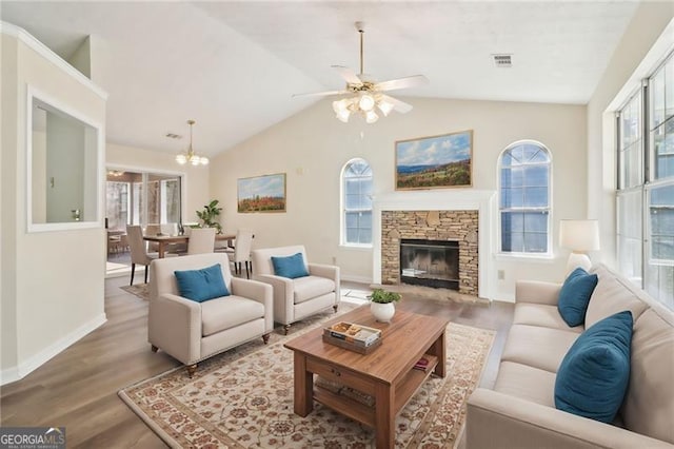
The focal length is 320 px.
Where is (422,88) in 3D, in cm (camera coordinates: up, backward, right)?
(204, -474, 128)

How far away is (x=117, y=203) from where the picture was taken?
9570mm

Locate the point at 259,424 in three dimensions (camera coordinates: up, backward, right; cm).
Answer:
(-123, -196, -48)

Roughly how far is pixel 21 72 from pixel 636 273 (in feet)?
17.6

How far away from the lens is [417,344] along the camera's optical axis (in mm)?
2127

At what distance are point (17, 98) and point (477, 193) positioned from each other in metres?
5.12

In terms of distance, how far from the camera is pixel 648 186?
8.00 feet

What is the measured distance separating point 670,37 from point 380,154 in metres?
3.96

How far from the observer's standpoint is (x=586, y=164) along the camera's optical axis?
4.14 metres

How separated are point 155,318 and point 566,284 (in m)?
3.60

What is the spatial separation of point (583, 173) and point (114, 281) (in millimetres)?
7726

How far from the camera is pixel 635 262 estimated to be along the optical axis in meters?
2.76

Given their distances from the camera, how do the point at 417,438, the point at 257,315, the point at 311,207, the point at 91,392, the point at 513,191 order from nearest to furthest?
1. the point at 417,438
2. the point at 91,392
3. the point at 257,315
4. the point at 513,191
5. the point at 311,207

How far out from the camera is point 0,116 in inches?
95.7

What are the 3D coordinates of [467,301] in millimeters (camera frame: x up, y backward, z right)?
(-1121, -4598, 1884)

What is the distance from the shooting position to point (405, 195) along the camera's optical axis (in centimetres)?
528

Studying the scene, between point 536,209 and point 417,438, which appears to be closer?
point 417,438

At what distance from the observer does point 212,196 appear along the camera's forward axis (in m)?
8.42

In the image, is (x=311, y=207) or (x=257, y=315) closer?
(x=257, y=315)

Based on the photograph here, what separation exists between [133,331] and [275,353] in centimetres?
172

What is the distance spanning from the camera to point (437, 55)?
3.43 meters

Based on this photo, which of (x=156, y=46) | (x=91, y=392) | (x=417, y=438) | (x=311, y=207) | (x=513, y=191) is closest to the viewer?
(x=417, y=438)

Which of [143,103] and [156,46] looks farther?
[143,103]
